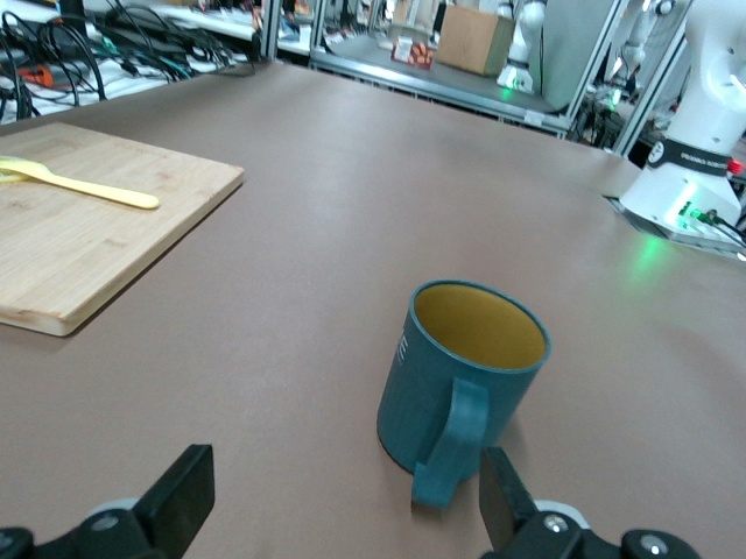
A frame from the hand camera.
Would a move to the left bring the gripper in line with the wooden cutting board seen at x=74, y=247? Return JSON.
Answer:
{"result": true}
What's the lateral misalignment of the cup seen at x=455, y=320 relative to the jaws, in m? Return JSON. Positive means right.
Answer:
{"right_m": 0.060}
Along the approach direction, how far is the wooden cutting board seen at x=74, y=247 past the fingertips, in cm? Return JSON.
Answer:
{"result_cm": 18.7}
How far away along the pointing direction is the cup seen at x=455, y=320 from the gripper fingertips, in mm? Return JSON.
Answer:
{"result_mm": 127}
